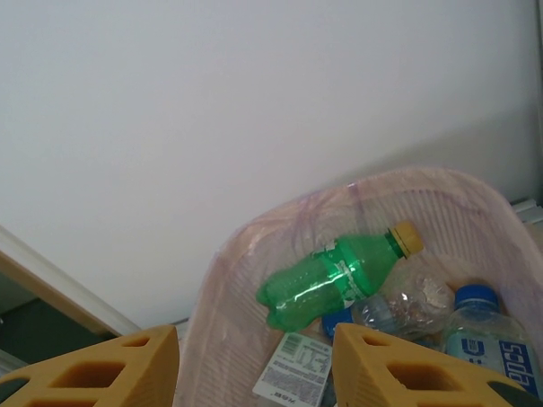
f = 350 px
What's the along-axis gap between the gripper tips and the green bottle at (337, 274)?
7.3 inches.
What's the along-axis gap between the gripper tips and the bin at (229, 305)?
7.3 inches.
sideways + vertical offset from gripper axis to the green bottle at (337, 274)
Move 2.8 inches to the right and 4.5 inches down.
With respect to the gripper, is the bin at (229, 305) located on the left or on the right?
Left, as far as I can tell.
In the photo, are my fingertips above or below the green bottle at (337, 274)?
The fingertips appear below the green bottle at (337, 274) in the photo.
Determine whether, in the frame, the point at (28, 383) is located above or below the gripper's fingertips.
The point at (28, 383) appears below the gripper's fingertips in the frame.
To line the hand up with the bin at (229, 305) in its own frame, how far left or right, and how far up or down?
The alignment correction needed for the bin at (229, 305) in the end effector's frame is 1.0 inches to the left and 6.0 inches down.
